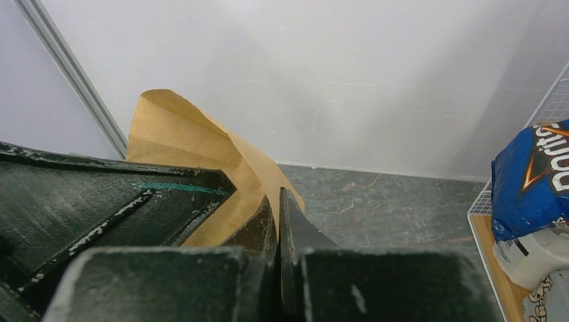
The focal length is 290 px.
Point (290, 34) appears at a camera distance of 0.529 metres.
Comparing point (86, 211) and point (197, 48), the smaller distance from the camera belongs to point (86, 211).
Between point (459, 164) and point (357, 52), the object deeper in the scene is point (459, 164).
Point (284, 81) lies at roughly 0.600 metres from the camera.
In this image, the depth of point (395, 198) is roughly 0.648 metres.
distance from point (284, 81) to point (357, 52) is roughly 0.156 metres
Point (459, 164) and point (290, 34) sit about 0.468 metres from each other.
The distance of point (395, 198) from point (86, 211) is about 0.639 metres.
